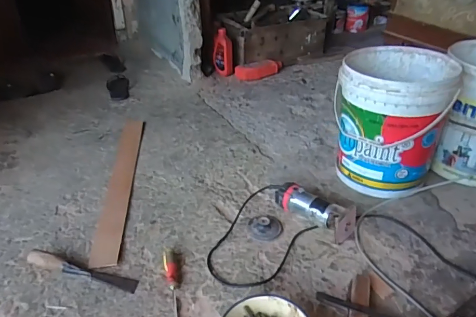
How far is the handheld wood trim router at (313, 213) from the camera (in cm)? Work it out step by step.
Edges: (274, 196), (354, 228)
Actual size ≈ 23.6 cm
Size in the image = √((354 - 274)² + (228 - 196)²) = 86 px
Focal length ≈ 390 px
Distance = focal length · actual size / size in the image = 390 · 23.6 / 86 = 107.0 cm
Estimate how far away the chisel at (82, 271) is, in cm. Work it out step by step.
Edges: (27, 254), (136, 287)
Actual size ≈ 27.5 cm
Size in the image = √((136 - 27)² + (287 - 254)²) = 114 px
Distance = focal length · actual size / size in the image = 390 · 27.5 / 114 = 94.1 cm
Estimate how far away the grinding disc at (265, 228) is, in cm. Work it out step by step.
Edges: (247, 228), (283, 228)
Actual size ≈ 9.7 cm
Size in the image = 283 - 247 = 36 px
Distance = focal length · actual size / size in the image = 390 · 9.7 / 36 = 105.1 cm
